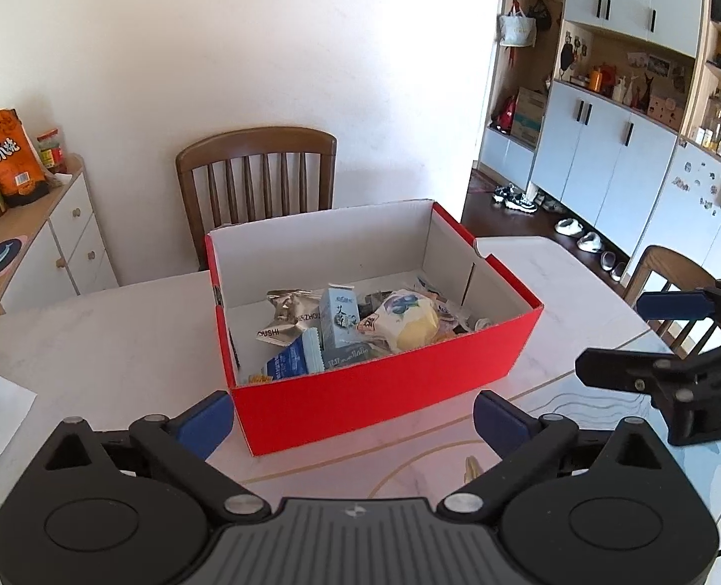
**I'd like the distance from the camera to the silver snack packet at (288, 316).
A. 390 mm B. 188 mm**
A.

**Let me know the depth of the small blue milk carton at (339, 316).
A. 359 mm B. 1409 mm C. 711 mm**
A.

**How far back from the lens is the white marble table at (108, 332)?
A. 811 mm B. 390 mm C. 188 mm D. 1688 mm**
B.

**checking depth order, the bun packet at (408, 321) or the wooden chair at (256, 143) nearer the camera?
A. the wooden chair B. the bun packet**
B.

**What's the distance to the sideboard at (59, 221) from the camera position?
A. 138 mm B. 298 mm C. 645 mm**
C.

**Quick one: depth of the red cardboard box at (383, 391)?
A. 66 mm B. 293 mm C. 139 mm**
B.

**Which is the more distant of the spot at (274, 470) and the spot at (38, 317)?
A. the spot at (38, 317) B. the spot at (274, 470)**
A.

